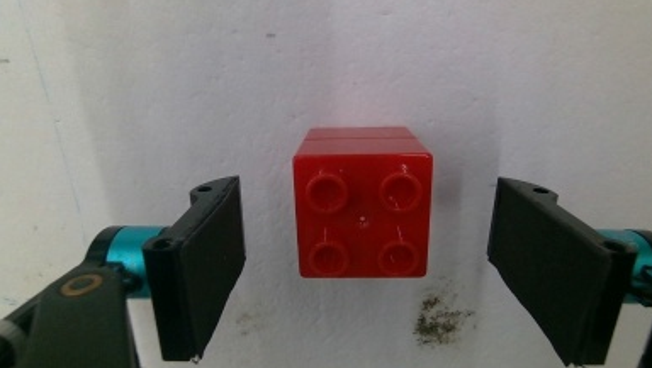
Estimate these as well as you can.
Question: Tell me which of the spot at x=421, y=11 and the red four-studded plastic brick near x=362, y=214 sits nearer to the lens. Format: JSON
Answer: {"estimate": "red four-studded plastic brick near x=362, y=214"}

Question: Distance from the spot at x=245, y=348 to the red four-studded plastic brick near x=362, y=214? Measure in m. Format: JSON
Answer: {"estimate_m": 0.094}

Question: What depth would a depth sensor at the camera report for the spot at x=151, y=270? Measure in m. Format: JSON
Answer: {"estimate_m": 0.067}

